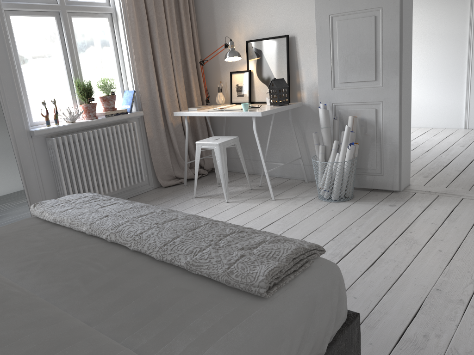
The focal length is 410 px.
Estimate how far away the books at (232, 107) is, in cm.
385.7
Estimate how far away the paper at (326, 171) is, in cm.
348.6
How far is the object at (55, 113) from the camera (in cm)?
345.5
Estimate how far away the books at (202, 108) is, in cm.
413.9
